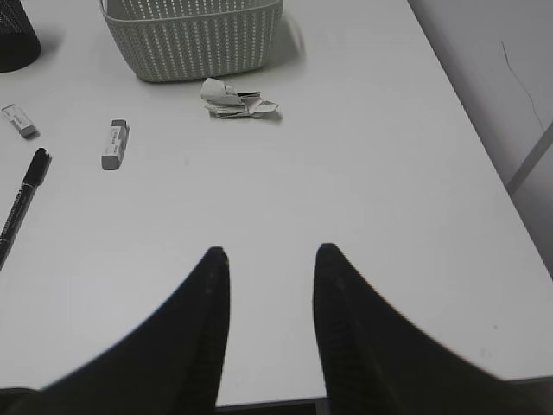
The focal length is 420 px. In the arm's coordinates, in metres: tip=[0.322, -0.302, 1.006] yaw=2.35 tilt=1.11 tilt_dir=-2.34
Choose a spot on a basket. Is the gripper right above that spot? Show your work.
Basket: pixel (191, 39)
Spot straight below the gripper: below the picture
Error right in the picture ≈ -0.092 m
Error up in the picture ≈ 0.379 m
Picture right, in the arm's axes = (cos(yaw), sin(yaw)) = (cos(2.35), sin(2.35)) = (-0.703, 0.711)
Picture up, in the arm's axes = (-sin(yaw), cos(yaw)) = (-0.711, -0.703)
Move = error right × picture right + error up × picture up = -0.092 × (-0.703, 0.711) + 0.379 × (-0.711, -0.703) = (-0.205, -0.332) m
Target = tip + move = (0.322, -0.302) + (-0.205, -0.332) = (0.117, -0.634) m
Distance to move = √((-0.205)² + (-0.332)²) = 0.390 m
Lined up (within 0.02 m)? 0.390 ≥ 0.02, so no
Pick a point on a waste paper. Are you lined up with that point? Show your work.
Waste paper: pixel (235, 98)
Spot straight below the gripper: below the picture
Error right in the picture ≈ -0.046 m
Error up in the picture ≈ 0.328 m
Picture right, in the arm's axes = (cos(yaw), sin(yaw)) = (cos(2.35), sin(2.35)) = (-0.703, 0.711)
Picture up, in the arm's axes = (-sin(yaw), cos(yaw)) = (-0.711, -0.703)
Move = error right × picture right + error up × picture up = -0.046 × (-0.703, 0.711) + 0.328 × (-0.711, -0.703) = (-0.201, -0.263) m
Target = tip + move = (0.322, -0.302) + (-0.201, -0.263) = (0.121, -0.565) m
Distance to move = √((-0.201)² + (-0.263)²) = 0.331 m
Lined up (within 0.02 m)? 0.331 ≥ 0.02, so no
